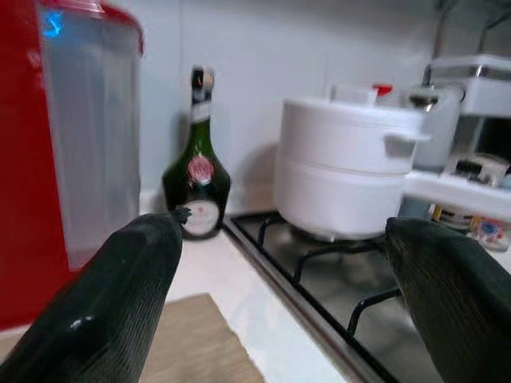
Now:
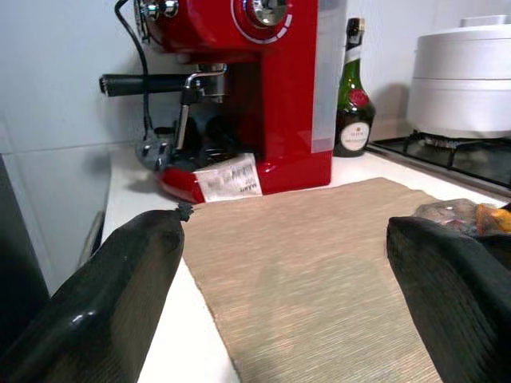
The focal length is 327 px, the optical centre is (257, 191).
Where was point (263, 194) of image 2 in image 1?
out of view
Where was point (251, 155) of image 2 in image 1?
out of view
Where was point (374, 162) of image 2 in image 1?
[222, 253]
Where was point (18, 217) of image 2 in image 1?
out of view
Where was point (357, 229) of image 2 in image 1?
out of view
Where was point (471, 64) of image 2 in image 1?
[333, 150]
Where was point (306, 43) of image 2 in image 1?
[30, 122]
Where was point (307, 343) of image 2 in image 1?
out of view
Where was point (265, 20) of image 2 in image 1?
out of view
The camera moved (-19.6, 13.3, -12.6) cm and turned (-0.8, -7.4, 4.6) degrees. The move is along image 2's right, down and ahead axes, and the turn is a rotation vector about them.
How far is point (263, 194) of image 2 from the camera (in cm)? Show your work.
In image 1: out of view, so can't triangulate
Depth by eye ≈ 42.9 cm
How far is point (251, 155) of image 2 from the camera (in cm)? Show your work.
In image 1: out of view, so can't triangulate
Depth by eye ≈ 41.9 cm
